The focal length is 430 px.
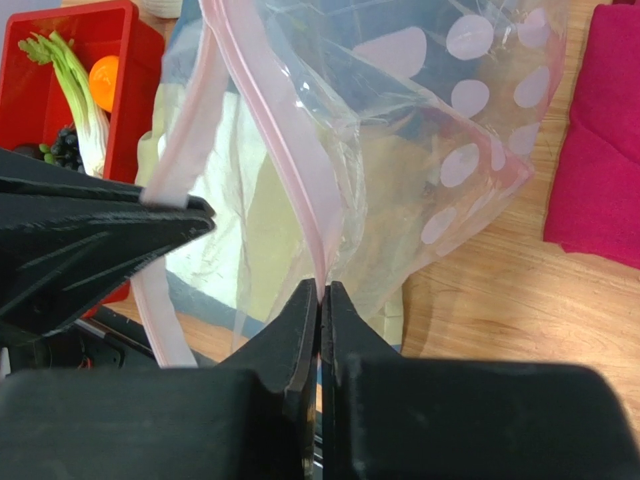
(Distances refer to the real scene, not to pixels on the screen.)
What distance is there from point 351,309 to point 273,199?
264mm

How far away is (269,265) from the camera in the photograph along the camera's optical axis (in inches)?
14.99

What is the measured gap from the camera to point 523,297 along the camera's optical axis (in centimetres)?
42.4

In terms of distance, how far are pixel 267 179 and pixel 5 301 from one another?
0.24 m

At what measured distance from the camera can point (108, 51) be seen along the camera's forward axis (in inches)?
27.16

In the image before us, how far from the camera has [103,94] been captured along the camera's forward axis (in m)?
0.61

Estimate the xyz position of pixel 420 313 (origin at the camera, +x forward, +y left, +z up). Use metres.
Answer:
(0.465, -0.109, -0.079)

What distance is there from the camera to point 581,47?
41.0 centimetres

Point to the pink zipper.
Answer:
(283,135)

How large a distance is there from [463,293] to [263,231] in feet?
0.72

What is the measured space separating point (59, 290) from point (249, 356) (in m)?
0.12

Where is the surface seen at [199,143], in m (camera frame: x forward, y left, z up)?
(0.157, 0.044, 0.035)

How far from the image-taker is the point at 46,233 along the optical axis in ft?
0.45

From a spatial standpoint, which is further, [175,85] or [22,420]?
[175,85]

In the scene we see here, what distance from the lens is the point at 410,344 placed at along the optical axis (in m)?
0.47

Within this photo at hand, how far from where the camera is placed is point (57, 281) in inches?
6.22

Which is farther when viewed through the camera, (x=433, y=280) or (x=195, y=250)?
(x=433, y=280)

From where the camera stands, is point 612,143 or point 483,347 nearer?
point 612,143
